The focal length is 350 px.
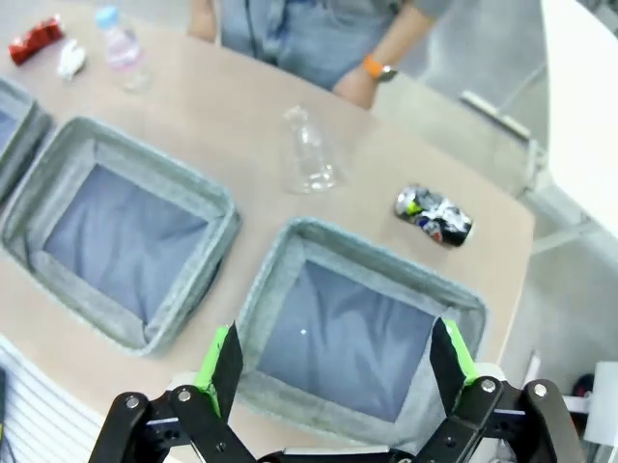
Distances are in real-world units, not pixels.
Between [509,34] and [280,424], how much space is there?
8.062ft

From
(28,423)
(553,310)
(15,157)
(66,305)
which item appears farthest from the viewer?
(553,310)

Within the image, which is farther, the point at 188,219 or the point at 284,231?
the point at 188,219

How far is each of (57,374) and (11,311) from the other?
125 millimetres

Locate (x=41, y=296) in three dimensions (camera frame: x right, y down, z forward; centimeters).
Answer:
(-38.1, 7.8, 40.3)

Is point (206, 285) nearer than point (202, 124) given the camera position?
Yes

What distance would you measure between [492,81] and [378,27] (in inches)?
61.74

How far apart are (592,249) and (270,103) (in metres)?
2.098

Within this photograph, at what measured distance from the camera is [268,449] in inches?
15.91

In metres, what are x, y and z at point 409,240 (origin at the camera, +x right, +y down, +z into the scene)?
(0.150, -0.002, 0.503)

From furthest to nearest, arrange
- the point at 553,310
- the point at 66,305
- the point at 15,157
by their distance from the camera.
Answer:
the point at 553,310, the point at 15,157, the point at 66,305

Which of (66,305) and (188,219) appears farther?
(188,219)

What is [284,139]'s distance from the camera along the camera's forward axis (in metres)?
0.513

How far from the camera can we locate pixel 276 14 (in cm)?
50.2

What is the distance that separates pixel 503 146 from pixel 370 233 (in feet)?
5.302

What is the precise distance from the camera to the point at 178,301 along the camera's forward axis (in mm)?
356

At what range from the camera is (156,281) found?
0.433m

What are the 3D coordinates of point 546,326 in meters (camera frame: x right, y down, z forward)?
(1.215, 0.428, 1.478)

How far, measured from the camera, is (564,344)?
57.79 inches

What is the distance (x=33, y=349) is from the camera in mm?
382

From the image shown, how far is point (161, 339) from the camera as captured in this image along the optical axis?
34.9cm

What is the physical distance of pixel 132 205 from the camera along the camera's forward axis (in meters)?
0.451

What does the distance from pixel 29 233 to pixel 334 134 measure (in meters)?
0.484
